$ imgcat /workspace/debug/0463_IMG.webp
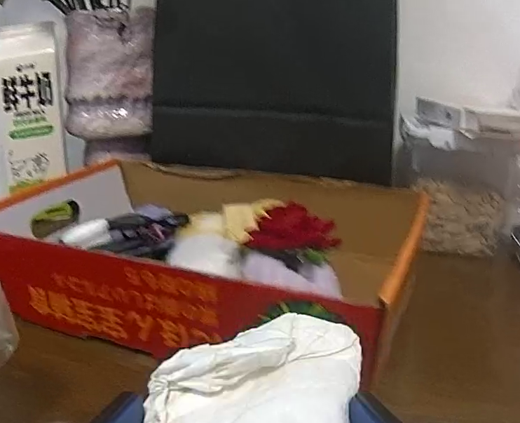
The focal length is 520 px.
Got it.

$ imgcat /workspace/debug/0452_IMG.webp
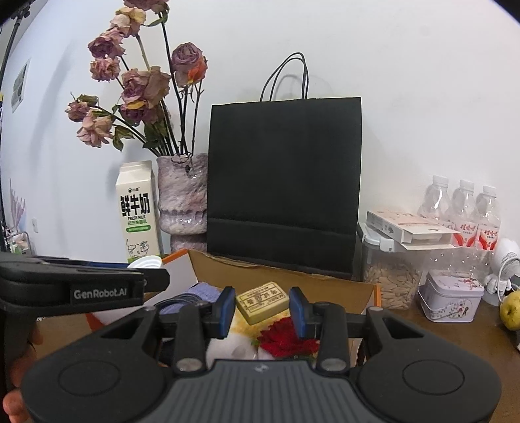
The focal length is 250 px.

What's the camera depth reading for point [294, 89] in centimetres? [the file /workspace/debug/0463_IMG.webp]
49.3cm.
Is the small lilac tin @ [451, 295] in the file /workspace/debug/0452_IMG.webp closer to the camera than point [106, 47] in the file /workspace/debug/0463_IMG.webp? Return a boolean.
True
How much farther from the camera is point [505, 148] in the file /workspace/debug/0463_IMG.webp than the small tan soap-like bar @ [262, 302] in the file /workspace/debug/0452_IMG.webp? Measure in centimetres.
29.7cm.
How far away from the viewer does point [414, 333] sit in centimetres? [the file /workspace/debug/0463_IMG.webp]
34.4cm.
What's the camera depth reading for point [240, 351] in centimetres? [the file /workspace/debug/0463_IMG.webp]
14.3cm.
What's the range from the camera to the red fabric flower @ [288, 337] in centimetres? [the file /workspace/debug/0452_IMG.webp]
18.9cm.
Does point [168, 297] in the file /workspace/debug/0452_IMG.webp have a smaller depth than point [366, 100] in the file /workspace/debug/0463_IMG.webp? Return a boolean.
True
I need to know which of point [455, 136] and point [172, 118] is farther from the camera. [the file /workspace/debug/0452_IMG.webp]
Point [172, 118].
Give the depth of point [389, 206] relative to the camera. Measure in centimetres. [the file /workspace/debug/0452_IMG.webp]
41.6cm.
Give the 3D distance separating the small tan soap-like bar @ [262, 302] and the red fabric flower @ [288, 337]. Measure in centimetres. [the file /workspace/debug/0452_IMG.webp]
7.7cm.
